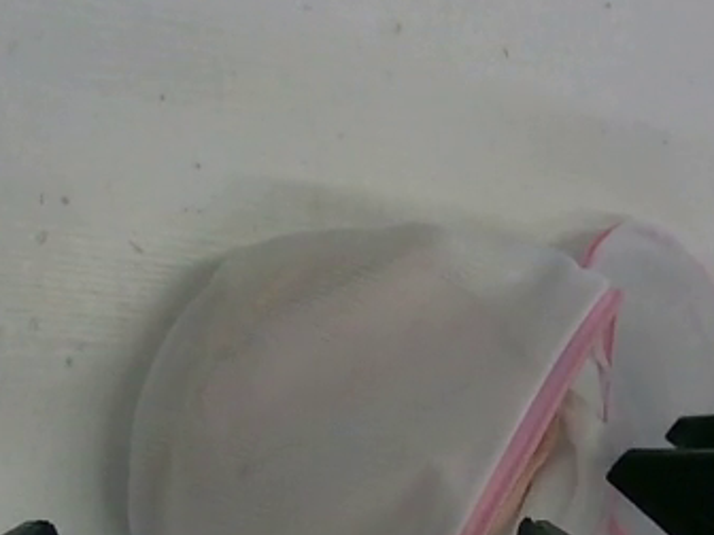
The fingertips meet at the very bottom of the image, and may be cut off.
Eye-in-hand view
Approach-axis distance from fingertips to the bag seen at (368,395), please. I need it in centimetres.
8.0
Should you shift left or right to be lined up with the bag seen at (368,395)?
right
